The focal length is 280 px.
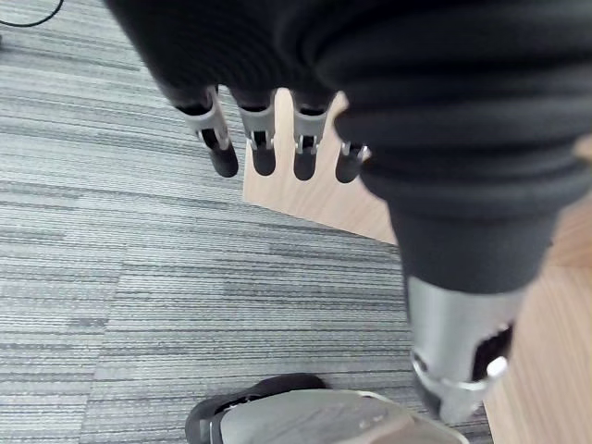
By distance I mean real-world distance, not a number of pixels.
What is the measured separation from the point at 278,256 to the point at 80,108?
48.2 cm

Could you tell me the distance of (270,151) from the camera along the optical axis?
0.510 feet

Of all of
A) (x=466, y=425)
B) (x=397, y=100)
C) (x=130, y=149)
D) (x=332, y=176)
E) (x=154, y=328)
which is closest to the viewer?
(x=397, y=100)

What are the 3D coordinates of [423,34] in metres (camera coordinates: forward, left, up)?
(0.035, -0.015, 0.024)

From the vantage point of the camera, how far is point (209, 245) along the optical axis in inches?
18.37

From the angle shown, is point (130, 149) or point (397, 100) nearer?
point (397, 100)

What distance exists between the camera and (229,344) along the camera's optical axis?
0.406m

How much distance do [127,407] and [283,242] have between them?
0.310 meters

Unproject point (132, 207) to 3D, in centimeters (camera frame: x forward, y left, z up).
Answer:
(46.9, 28.5, 3.9)

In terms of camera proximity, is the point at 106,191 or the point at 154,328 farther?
the point at 106,191

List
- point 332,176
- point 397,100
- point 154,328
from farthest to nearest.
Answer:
point 154,328 > point 332,176 > point 397,100

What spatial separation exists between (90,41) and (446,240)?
88.0 cm

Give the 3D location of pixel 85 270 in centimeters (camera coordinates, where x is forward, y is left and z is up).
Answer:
(40.8, 31.7, -5.8)

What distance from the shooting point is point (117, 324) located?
38.6cm

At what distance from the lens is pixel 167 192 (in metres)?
0.496

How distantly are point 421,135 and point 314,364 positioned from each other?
1.428ft

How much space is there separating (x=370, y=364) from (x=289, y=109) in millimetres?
387

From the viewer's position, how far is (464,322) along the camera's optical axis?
52mm

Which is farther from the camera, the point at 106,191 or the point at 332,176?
the point at 106,191

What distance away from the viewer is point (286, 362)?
41.3cm

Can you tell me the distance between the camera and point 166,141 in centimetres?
54.8

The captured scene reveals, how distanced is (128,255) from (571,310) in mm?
759

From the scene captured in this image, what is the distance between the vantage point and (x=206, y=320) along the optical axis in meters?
0.414
